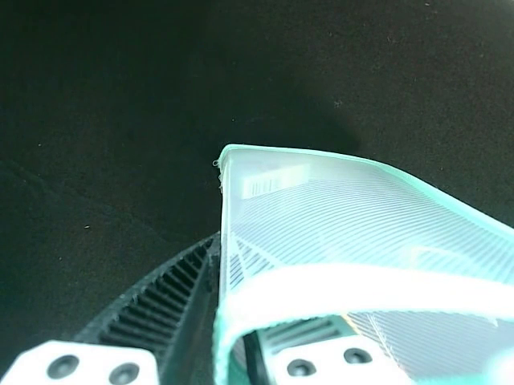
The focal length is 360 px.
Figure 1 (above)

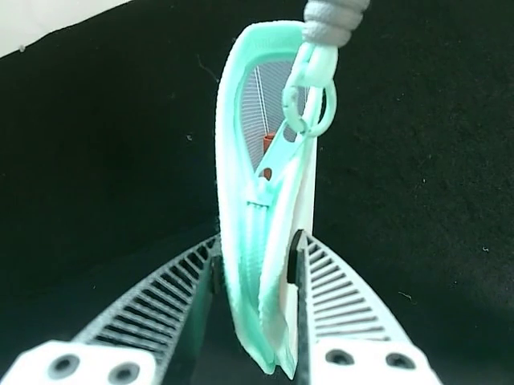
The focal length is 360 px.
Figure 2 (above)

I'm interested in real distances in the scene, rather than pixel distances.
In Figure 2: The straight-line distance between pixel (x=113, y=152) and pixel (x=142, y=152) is 28 millimetres.
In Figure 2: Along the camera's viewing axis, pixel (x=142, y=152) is 345 millimetres out.
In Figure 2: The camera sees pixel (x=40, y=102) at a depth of 367 millimetres.
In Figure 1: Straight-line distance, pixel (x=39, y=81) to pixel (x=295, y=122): 148 millimetres.
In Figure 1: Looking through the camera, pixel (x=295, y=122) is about 224 millimetres away.
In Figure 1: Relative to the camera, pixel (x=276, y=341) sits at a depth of 84 millimetres.
